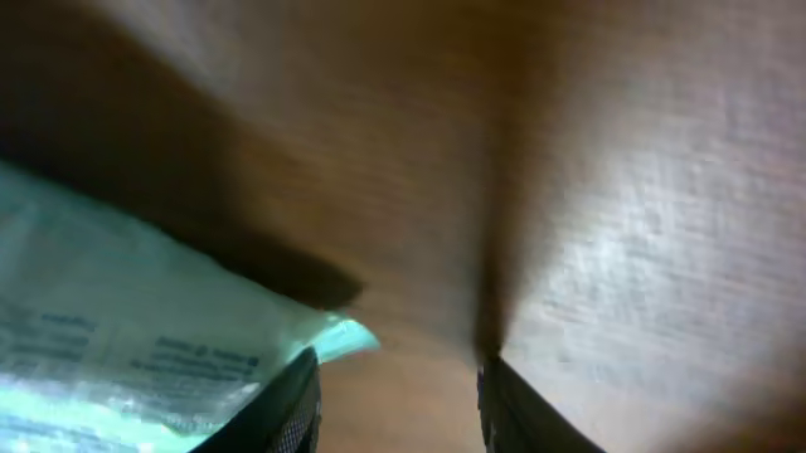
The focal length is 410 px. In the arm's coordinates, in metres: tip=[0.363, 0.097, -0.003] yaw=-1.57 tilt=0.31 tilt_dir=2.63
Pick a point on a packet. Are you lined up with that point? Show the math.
Packet: at (113, 346)
Where the gripper would land: (403, 349)
Offset right in the picture ≈ -0.053 m
Offset up in the picture ≈ 0.020 m
Picture right, in the arm's axes = (cos(yaw), sin(yaw)) = (cos(-1.57), sin(-1.57)) = (0.001, -1.000)
Picture up, in the arm's axes = (-sin(yaw), cos(yaw)) = (1.000, 0.001)
Move = offset right × picture right + offset up × picture up = -0.053 × (0.001, -1.000) + 0.020 × (1.000, 0.001) = (0.020, 0.053) m
Goal = tip + move = (0.363, 0.097) + (0.020, 0.053) = (0.383, 0.150) m
Distance to move = √(0.020² + 0.053²) = 0.057 m
Lined up (within 0.02 m)? 0.057 ≥ 0.02, so no
